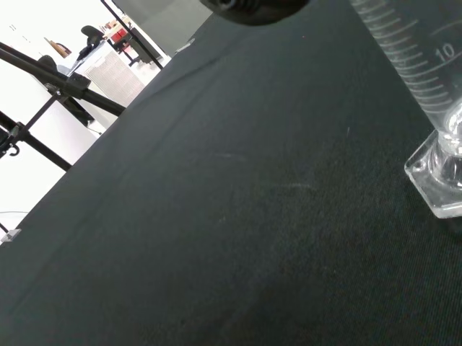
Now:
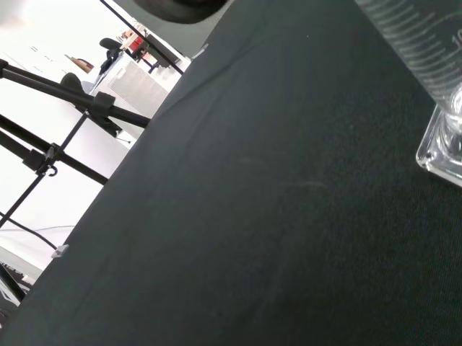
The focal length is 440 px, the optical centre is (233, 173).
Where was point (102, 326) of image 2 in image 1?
[44, 322]
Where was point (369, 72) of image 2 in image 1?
[371, 74]
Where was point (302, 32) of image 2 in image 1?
[298, 32]
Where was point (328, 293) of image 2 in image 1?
[313, 309]
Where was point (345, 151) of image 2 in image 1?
[340, 153]
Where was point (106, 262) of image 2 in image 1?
[58, 251]
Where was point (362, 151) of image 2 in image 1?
[360, 154]
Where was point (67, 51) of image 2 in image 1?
[46, 34]
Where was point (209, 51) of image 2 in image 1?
[196, 45]
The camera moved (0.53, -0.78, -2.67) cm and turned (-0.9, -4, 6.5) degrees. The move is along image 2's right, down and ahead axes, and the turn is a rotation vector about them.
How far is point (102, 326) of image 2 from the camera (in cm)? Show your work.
In image 1: (44, 322)
Lens distortion: small
Corrected for the turn = (44, 322) rotated by (0.9, 4, -6.5) degrees = (97, 329)
Shift in x = 97 - 102 = -5 px, too small to triangulate
Depth by eye ≈ 33.0 cm
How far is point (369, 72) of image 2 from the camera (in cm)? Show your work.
In image 1: (371, 74)
Lens distortion: small
Corrected for the turn = (371, 74) rotated by (0.9, 4, -6.5) degrees = (393, 47)
Shift in y = 47 - 72 = -25 px
Pixels from centre = 47 - 173 = -126 px
Depth = (focal length * move down - pixels from centre * move ahead) / shift = (440 * (-0.78) - (-126) * (-2.67)) / (-25) = (-343.2 - 336.42) / (-25) = -679.62 / (-25) = 27.2 cm
